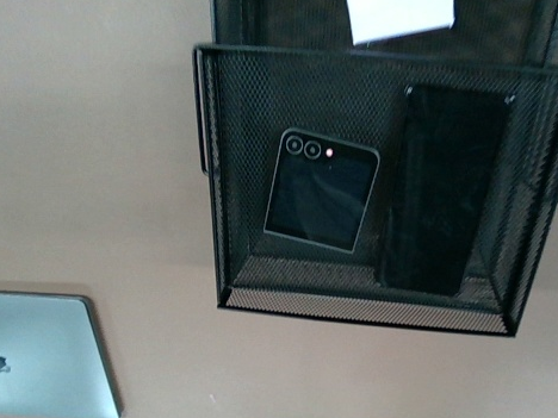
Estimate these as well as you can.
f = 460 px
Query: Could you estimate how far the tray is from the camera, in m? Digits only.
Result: 0.390
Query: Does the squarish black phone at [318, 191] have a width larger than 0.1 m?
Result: no
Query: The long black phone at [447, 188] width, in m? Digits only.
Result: 0.066
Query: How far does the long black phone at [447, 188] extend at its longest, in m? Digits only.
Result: 0.153
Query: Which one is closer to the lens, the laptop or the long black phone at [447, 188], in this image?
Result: long black phone
